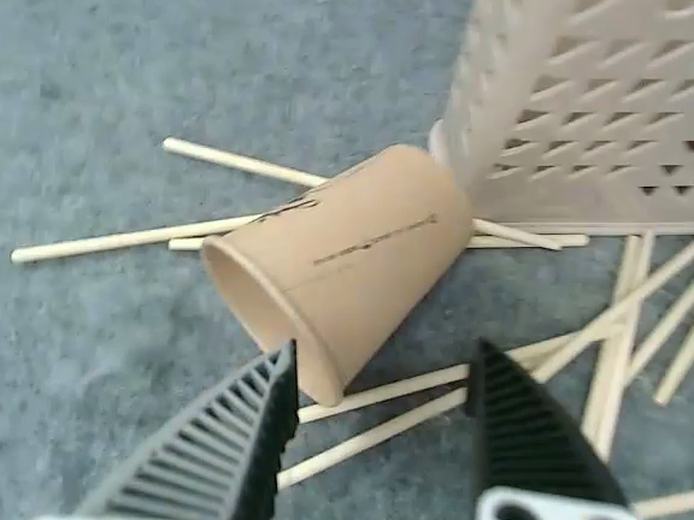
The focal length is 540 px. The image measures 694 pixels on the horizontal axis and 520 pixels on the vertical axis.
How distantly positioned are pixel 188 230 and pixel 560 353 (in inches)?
6.87

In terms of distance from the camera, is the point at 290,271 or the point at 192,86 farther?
the point at 192,86

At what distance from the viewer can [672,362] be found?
0.780ft

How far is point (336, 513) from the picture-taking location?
0.205 m

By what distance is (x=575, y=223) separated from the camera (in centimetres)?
26.4

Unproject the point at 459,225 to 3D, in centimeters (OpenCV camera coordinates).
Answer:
(4.4, -1.4, 21.4)

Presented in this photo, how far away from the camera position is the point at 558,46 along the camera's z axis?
0.550 ft

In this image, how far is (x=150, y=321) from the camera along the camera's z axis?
23.3cm

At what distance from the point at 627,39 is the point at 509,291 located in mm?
119

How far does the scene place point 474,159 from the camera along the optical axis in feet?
0.720

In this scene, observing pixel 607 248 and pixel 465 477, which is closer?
pixel 465 477

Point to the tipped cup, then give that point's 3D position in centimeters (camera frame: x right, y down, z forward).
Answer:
(346, 258), at (0.0, -0.1, 17.5)

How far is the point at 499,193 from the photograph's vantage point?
0.786ft

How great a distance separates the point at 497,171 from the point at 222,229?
0.410ft

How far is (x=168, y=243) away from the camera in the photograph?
25.0cm

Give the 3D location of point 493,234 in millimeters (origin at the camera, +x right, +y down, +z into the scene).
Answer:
(70, -12, 260)

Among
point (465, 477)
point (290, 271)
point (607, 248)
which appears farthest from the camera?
point (607, 248)

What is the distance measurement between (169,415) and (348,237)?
0.349 ft
